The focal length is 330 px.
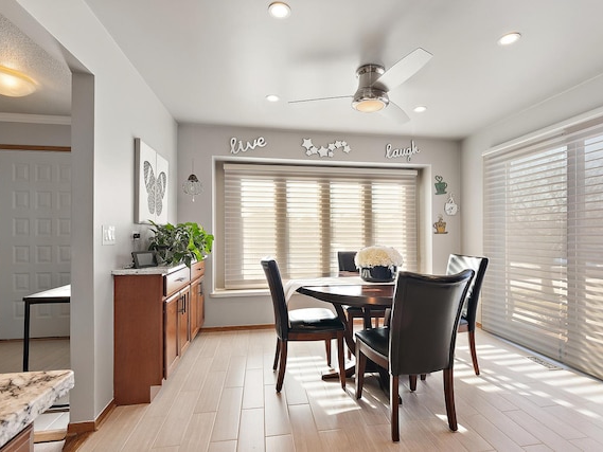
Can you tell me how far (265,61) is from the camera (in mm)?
2538

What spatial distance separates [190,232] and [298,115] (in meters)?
1.73

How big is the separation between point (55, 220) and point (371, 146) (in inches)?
152

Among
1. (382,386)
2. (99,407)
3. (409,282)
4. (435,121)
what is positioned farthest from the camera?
(435,121)

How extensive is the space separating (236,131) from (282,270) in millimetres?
1867

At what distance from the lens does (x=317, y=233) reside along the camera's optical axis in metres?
4.48

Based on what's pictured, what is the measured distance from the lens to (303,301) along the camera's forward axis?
4288mm

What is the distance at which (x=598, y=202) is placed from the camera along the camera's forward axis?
264 centimetres

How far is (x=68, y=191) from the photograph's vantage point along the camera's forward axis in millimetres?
3849

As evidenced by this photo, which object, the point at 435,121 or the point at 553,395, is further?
the point at 435,121

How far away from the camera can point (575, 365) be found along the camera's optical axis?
2.80 metres

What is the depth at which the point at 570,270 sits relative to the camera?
288 cm

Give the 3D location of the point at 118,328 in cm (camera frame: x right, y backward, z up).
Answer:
(-129, -239, -73)

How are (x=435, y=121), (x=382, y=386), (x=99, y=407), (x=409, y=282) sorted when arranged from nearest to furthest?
(x=409, y=282) → (x=99, y=407) → (x=382, y=386) → (x=435, y=121)

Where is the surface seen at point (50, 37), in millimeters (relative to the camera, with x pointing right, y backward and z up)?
(-1254, -1708, 945)

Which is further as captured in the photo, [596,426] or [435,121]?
[435,121]

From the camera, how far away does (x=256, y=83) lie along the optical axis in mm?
2889

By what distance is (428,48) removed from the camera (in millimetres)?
2322

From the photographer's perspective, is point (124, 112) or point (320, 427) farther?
point (124, 112)

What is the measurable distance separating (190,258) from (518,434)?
2672 mm

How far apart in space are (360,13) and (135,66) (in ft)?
5.92

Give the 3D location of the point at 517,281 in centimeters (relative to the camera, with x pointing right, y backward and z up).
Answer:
(236, -348, -60)

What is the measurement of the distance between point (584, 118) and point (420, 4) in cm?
195
